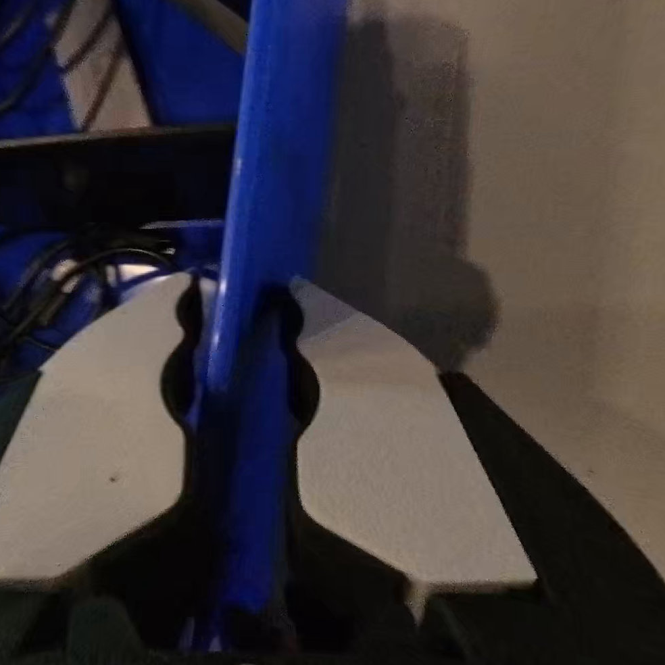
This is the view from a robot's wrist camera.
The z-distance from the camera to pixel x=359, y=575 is 0.069 m.
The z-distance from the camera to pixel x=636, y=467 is 0.175 m.
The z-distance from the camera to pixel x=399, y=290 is 0.193 m.
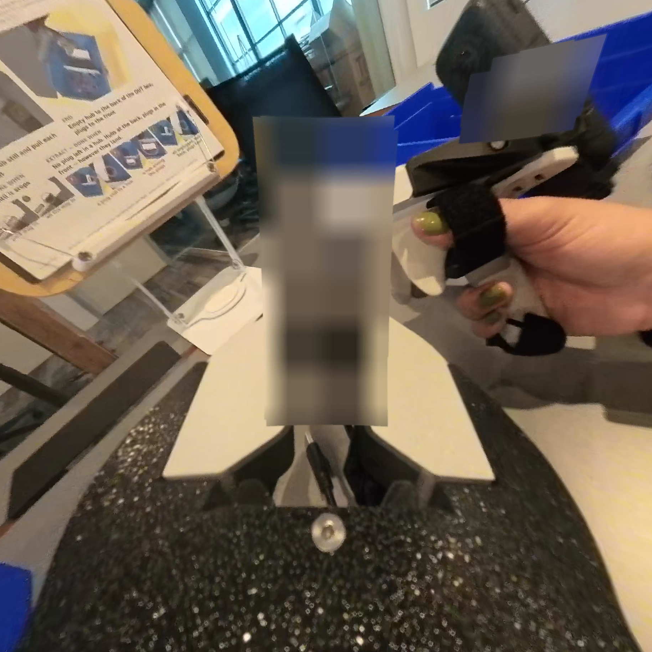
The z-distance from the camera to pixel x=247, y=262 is 0.558 m.
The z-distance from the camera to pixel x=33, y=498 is 0.335 m.
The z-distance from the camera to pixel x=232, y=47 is 4.801 m.
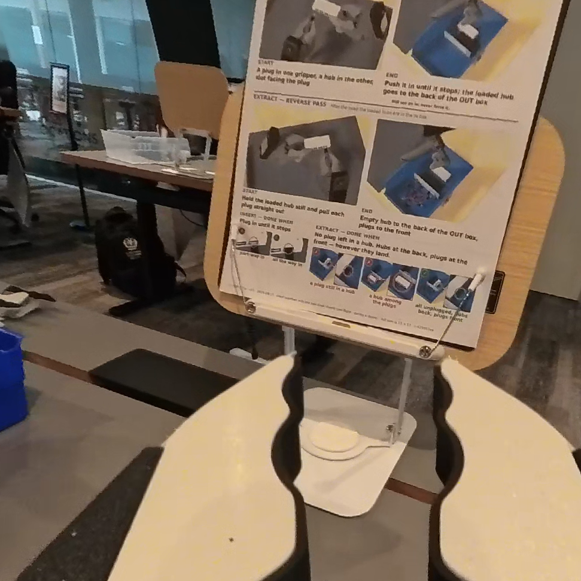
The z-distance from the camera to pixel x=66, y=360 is 0.741 m.
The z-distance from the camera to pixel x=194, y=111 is 2.149 m.
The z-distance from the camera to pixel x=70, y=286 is 3.010 m.
